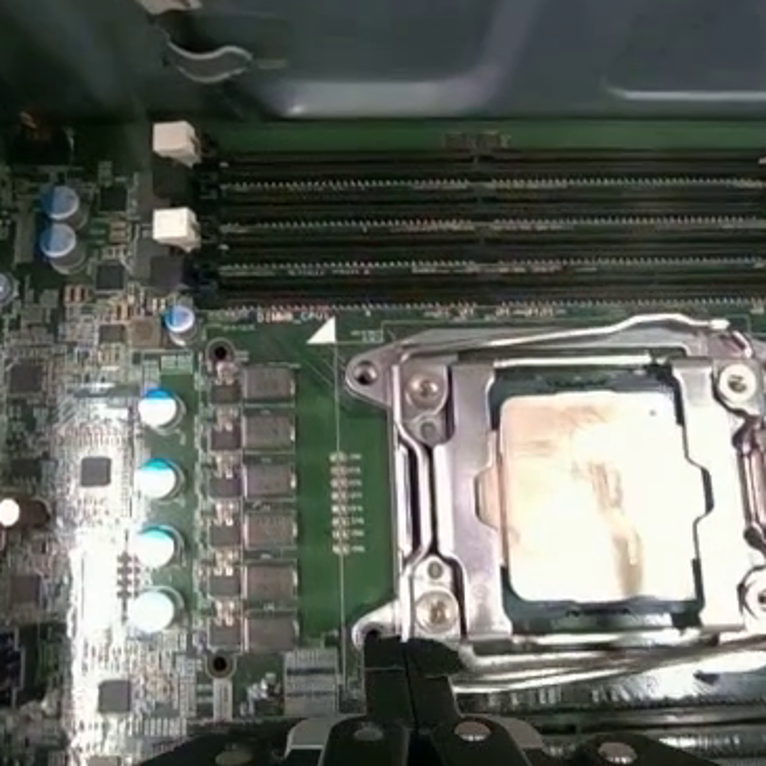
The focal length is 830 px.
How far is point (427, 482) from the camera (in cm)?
17.6
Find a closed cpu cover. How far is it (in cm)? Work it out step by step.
Position in the image: (444, 478)
Opposite edges: (572, 328), (597, 679)
Span in pixels = √((597 − 572)² + (679 − 328)²) = 352 px
Real span ≈ 7.5 cm
Depth = focal length × real span / span in pixels = 830 × 7.5 / 352 = 17.7 cm
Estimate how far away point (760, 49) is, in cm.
18.0
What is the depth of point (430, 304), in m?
0.189
